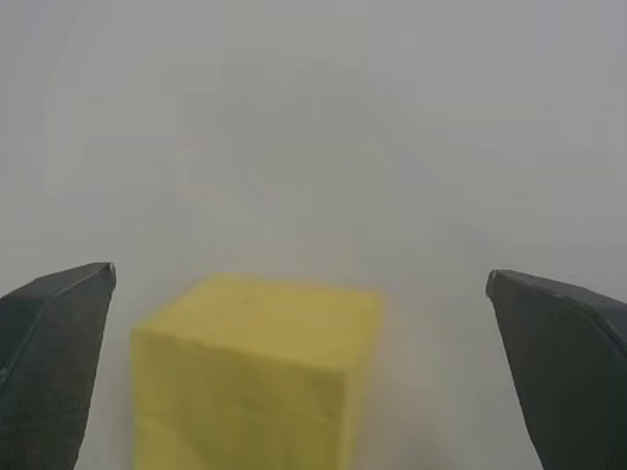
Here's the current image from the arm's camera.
Question: What depth would a depth sensor at the camera report for the small yellow foam block at (x=250, y=414)? Tell me briefly.
Answer: In camera coordinates, the small yellow foam block at (x=250, y=414) has a depth of 10.3 cm.

Question: Depth-wise, which is further back, point (x=274, y=425) or point (x=603, y=318)? Tell me briefly.
Answer: Comparing point (x=274, y=425) with point (x=603, y=318), the object at greater depth is point (x=274, y=425).

Question: For this image, determine the depth of point (x=595, y=383). Tell me briefly.
Answer: Along the camera's viewing axis, point (x=595, y=383) is 7.3 cm out.

Question: distance the small yellow foam block at (x=250, y=414) and point (x=317, y=438)
Tell me briefly.
Answer: The small yellow foam block at (x=250, y=414) and point (x=317, y=438) sit about 1.3 cm from each other.

Question: what depth is point (x=317, y=438) at
Tell me briefly.
Answer: In camera coordinates, point (x=317, y=438) has a depth of 9.9 cm.

Question: How far from the camera would you say point (x=93, y=285) is? Tell me briefly.
Answer: The distance between the lens and point (x=93, y=285) is 8.7 cm.

Question: How far from the camera would you say point (x=298, y=445) is? Tell me briefly.
Answer: From where the picture was taken, point (x=298, y=445) is about 10.1 cm away.

Question: Estimate how far from the lens point (x=520, y=349) is. Tell me briefly.
Answer: From the viewpoint of this photo, point (x=520, y=349) is 9.3 cm away.

